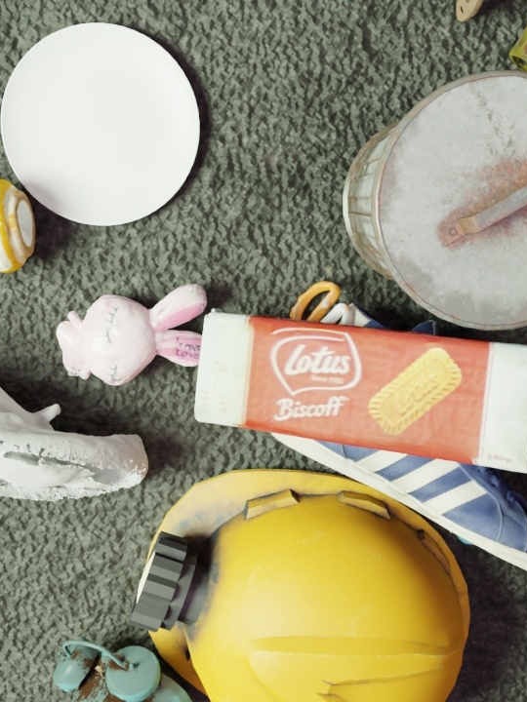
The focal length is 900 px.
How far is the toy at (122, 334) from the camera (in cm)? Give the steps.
Opposite edges: (56, 329), (204, 309)
True size ≈ 10.5 cm
Apparent size = √((204 - 56)² + (329 - 309)²) = 149 px
Distance = focal length × true size / apparent size = 900 × 10.5 / 149 = 63.4 cm
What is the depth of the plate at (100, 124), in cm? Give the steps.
Opposite edges: (103, 22), (103, 226)
True size ≈ 14.1 cm
Apparent size = 226 - 22 = 204 px
Distance = focal length × true size / apparent size = 900 × 14.1 / 204 = 62.2 cm
